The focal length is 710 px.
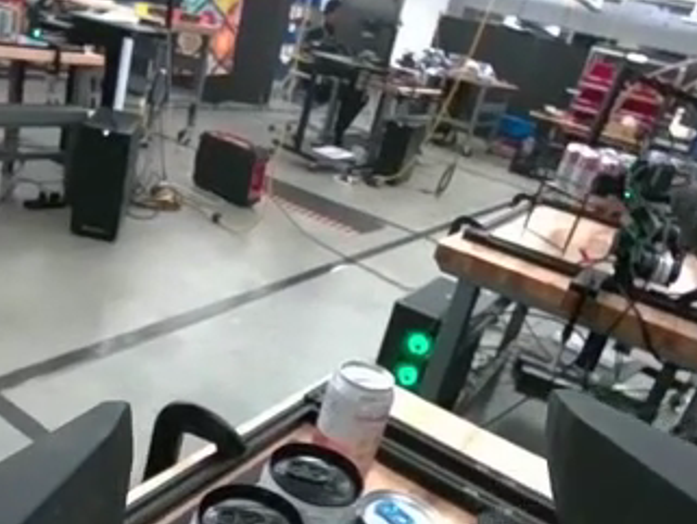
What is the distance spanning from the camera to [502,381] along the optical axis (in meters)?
2.961

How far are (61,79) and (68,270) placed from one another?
4.676ft

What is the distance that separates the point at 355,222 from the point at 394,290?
1142 millimetres

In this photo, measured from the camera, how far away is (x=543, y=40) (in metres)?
5.774

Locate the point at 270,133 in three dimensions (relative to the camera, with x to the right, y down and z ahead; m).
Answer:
(-0.669, -1.068, 5.951)

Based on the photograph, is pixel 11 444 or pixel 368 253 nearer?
pixel 11 444

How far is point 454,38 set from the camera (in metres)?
5.898

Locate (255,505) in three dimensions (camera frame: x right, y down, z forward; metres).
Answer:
(-0.047, 0.123, 0.346)

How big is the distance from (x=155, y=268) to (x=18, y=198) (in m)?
1.065

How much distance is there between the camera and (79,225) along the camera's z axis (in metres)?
3.665

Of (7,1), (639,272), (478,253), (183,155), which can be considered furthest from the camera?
(183,155)

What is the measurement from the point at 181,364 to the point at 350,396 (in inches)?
83.07

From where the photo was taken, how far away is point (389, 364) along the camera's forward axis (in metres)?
2.421

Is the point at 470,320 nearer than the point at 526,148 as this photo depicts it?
Yes

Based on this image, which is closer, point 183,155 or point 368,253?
point 368,253

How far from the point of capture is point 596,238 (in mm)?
2140

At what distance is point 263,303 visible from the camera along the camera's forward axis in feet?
11.277

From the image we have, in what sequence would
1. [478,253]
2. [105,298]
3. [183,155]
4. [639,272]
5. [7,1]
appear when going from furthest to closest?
[183,155], [7,1], [105,298], [478,253], [639,272]

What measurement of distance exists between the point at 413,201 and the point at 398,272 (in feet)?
5.207

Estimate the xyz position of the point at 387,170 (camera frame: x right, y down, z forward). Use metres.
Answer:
(0.302, -0.742, 5.958)

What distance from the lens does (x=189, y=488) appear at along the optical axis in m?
0.632

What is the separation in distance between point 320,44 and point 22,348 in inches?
156.22

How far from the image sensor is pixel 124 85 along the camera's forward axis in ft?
14.385
